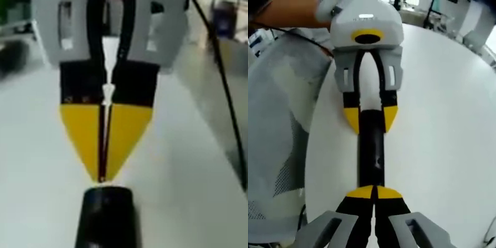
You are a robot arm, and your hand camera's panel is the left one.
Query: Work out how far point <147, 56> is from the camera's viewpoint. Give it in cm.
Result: That's 13.0 cm.
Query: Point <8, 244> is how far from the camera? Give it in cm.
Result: Roughly 15.2 cm.
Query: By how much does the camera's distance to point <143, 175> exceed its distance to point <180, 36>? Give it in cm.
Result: Point <143, 175> sits 10.4 cm further back.
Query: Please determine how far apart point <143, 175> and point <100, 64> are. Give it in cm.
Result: Somewhere around 13.0 cm.
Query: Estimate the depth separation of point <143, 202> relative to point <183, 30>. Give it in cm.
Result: 6.9 cm behind.
